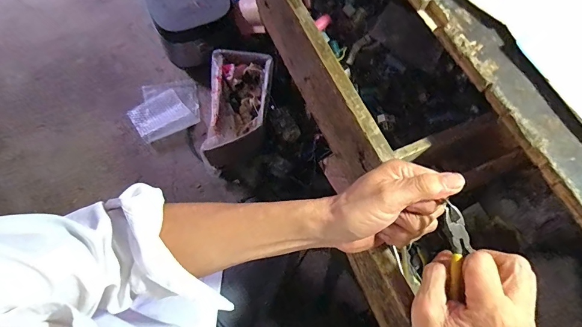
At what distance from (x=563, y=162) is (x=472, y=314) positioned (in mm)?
166

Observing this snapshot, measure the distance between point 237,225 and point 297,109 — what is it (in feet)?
2.526

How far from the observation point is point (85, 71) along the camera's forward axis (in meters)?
1.259

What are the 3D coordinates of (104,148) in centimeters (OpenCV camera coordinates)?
(-60.4, -4.8, 117.0)

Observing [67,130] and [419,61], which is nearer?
[419,61]

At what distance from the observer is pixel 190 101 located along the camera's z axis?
1.241m

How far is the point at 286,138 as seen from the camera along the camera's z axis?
43.86 inches

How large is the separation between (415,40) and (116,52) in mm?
1225

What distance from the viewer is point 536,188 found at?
0.431m

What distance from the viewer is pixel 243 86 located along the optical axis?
1119 mm

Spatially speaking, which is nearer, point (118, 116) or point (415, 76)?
point (415, 76)

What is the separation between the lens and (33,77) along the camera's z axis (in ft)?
4.004

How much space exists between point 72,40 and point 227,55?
0.638m

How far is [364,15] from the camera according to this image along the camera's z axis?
52.6cm

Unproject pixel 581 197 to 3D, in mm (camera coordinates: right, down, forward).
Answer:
(252, 30, 315)

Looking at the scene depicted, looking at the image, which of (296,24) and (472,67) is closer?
(472,67)

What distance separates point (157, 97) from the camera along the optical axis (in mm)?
1229

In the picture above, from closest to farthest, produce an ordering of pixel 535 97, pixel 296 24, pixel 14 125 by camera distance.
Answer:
pixel 535 97 → pixel 296 24 → pixel 14 125

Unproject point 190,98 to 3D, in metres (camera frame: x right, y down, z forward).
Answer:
(-0.345, -0.222, 1.246)

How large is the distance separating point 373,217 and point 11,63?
1.394 metres

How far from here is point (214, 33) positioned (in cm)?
115.8

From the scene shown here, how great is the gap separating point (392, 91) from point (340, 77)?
0.108 metres

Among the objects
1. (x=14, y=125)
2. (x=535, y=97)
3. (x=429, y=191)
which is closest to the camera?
(x=429, y=191)
